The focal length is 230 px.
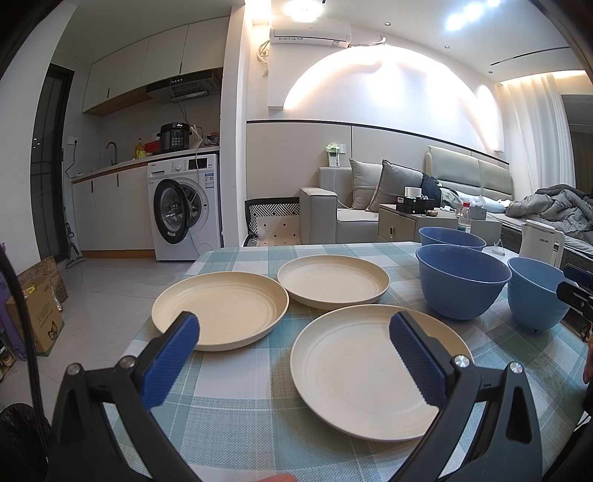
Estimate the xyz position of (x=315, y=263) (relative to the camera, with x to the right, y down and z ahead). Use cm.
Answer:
(4.4, 3.7, 47.2)

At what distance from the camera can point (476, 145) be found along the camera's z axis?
2.141 meters

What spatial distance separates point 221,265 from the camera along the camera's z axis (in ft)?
1.656

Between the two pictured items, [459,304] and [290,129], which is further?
[290,129]

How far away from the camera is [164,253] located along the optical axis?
1675 millimetres

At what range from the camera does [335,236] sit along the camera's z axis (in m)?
1.539

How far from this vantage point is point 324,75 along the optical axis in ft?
6.150

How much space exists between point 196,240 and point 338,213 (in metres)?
1.140

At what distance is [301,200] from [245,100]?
1108 millimetres

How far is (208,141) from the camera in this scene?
1.604 metres

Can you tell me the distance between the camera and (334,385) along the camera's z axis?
18.6 centimetres

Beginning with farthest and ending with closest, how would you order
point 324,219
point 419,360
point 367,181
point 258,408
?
point 367,181 → point 324,219 → point 258,408 → point 419,360

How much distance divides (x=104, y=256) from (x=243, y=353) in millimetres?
2437

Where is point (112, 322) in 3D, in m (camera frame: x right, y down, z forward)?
(-0.980, 0.413, 0.882)

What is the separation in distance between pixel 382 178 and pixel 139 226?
2.134 metres

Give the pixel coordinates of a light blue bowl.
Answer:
(537, 293)

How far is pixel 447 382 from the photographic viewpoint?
5.1 centimetres

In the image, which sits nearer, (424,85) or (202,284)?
(202,284)
